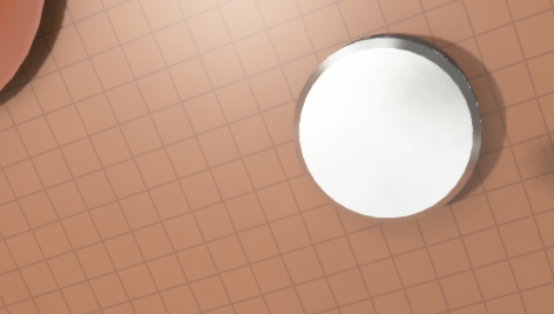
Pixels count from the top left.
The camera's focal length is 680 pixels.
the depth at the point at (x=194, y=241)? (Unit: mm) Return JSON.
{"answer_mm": 373}
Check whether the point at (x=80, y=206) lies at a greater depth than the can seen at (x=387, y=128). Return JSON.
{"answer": true}
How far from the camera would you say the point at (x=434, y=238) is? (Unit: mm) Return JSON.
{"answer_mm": 341}
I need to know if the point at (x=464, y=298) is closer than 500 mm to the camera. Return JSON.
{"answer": true}
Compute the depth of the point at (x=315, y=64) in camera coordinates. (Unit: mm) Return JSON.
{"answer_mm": 333}
